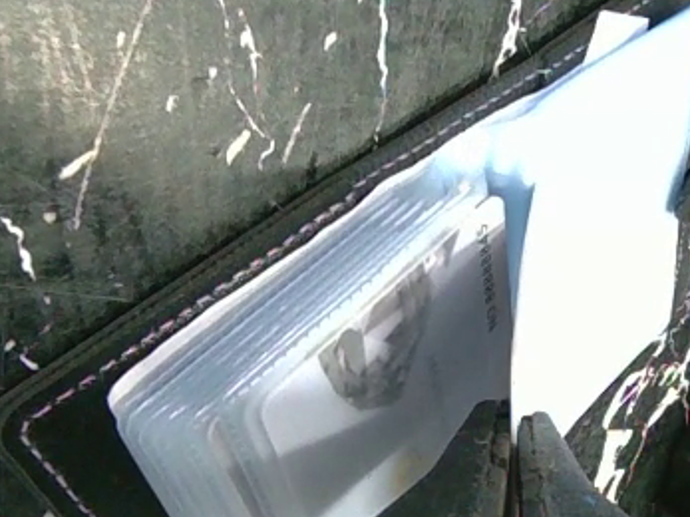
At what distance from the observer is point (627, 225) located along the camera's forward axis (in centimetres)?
18.4

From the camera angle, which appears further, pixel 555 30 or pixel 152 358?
pixel 555 30

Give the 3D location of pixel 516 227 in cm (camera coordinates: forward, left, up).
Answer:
(15.3, -3.1, 0.6)

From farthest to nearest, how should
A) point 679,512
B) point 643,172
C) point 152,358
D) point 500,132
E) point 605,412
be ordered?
point 679,512 → point 605,412 → point 643,172 → point 500,132 → point 152,358

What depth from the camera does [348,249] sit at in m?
0.129

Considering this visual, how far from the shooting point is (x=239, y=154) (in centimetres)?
12.2

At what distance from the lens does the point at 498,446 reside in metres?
0.120

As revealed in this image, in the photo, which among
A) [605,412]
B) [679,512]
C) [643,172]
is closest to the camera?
[643,172]

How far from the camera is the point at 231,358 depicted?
0.117 meters

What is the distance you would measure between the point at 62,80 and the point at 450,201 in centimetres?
6.1

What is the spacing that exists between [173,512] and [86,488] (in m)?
0.012

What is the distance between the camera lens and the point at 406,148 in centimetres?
13.9

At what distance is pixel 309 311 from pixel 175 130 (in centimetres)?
2.9

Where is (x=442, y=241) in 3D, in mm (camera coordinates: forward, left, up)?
(135, -16, 3)

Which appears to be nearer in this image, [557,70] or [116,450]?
[116,450]

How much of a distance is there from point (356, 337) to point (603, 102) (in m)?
0.072

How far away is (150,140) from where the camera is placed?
11.2 centimetres

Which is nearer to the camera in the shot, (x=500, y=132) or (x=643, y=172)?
(x=500, y=132)

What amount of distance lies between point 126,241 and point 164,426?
24 mm

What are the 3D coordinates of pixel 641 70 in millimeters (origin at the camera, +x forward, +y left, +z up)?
(164, -58, 37)

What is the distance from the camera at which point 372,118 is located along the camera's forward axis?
13.4 cm

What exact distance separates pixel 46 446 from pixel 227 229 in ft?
0.119

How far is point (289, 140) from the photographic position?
126mm
